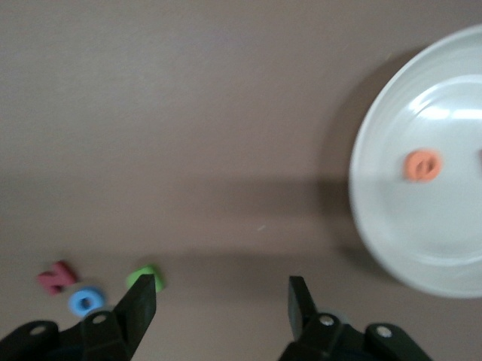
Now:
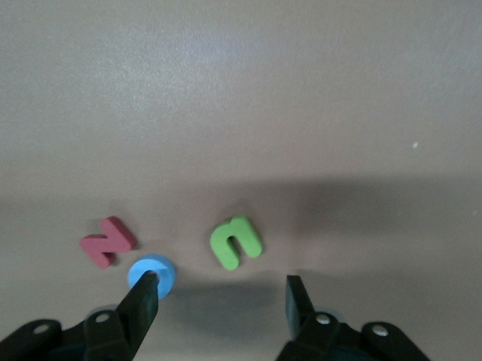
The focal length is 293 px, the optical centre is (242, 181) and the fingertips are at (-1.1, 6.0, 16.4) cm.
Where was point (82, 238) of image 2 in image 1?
[37, 275]
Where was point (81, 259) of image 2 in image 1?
[36, 289]
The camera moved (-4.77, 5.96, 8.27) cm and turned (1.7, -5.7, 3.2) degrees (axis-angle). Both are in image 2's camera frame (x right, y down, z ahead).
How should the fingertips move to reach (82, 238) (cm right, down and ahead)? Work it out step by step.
Same point in image 1: (37, 275)
Lens distortion: small
Without the rotation = (37, 275) rotated by (-1.7, 5.7, -3.2) degrees = (81, 289)
Shift in y = 289 - 238 = 51 px
Pixels from centre = 289 - 181 = 108 px
Depth = (focal length · move down - pixels from centre · move ahead) / shift = (293 · 5.96 - 108 · 8.27) / 51 = (1746.28 - 893.16) / 51 = 853.12 / 51 = 16.7 cm
Right of the camera = (x - centre x) · depth / focal length = (82 - 242) · 16.7 / 293 = -9.1 cm
Down from the camera = (y - centre y) · depth / focal length = (238 - 181) · 16.7 / 293 = 3.2 cm
From the fingertips = (right, down, depth) - fingertips = (-9.1, 3.2, 16.7) - (-1.1, 6.0, 16.4) = (-8.0, -2.8, 0.3) cm
Between the fingers? no
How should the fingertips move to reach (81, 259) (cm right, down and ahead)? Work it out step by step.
Same point in image 1: (36, 289)
Lens distortion: small
Without the rotation = (36, 289) rotated by (-1.7, 5.7, -3.2) degrees = (81, 302)
Shift in y = 302 - 259 = 43 px
Pixels from centre = 302 - 181 = 121 px
Depth = (focal length · move down - pixels from centre · move ahead) / shift = (293 · 5.96 - 121 · 8.27) / 43 = (1746.28 - 1000.67) / 43 = 745.61 / 43 = 17.3 cm
Right of the camera ≈ -9.6 cm
Down from the camera ≈ 4.7 cm
From the fingertips = (right, down, depth) - fingertips = (-9.6, 4.7, 17.3) - (-1.1, 6.0, 16.4) = (-8.5, -1.3, 0.9) cm
Between the fingers? no
